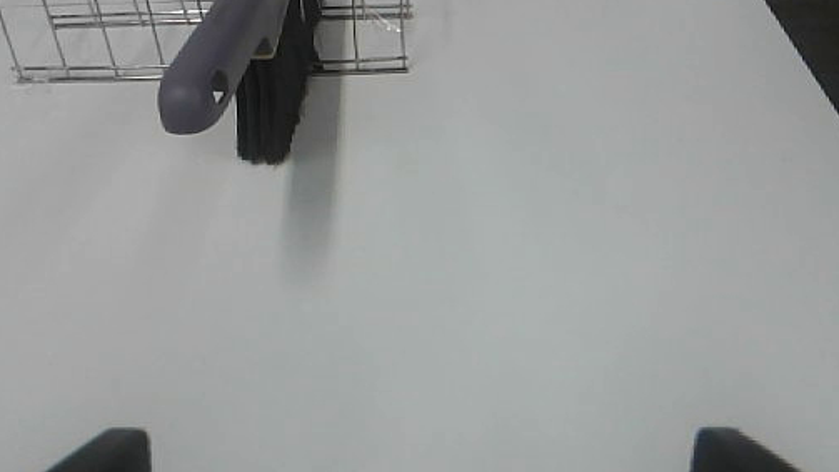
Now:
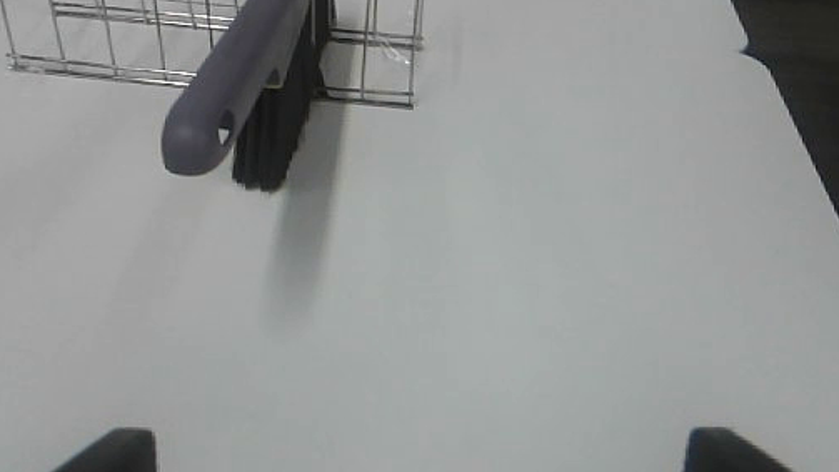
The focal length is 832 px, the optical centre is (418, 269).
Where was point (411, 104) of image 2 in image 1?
[405, 68]
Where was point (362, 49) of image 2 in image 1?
[353, 23]
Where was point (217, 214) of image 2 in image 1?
[227, 191]
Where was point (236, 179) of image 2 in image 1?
[241, 155]
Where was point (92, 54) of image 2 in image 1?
[93, 58]
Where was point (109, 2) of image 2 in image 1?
[104, 10]
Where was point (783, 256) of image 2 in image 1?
[792, 166]
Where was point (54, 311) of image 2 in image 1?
[79, 296]
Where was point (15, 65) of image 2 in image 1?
[21, 78]
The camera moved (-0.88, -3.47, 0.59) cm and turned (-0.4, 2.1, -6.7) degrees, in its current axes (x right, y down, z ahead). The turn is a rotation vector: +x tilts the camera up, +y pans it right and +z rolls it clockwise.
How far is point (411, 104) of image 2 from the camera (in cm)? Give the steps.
Same point in image 1: (405, 68)
Lens distortion: small
Without the rotation = (405, 68) rotated by (0.4, -2.1, 6.7) degrees = (398, 60)
Disparity in y = 60 − 104 = -44 px
Pixels from centre = 60 − 269 = -209 px
Depth = (focal length × move down − pixels from centre × move ahead) / disparity = (832 × (-3.47) − (-209) × 0.59) / (-44) = (-2887.04 − (-123.31)) / (-44) = -2763.73 / (-44) = 62.8 cm
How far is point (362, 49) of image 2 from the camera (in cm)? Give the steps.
Same point in image 1: (353, 23)
Lens distortion: small
Without the rotation = (353, 23) rotated by (0.4, -2.1, 6.7) degrees = (352, 8)
Disparity in y = 8 − 49 = -41 px
Pixels from centre = 8 − 269 = -261 px
Depth = (focal length × move down − pixels from centre × move ahead) / disparity = (832 × (-3.47) − (-261) × 0.59) / (-41) = (-2887.04 − (-153.99)) / (-41) = -2733.05 / (-41) = 66.7 cm
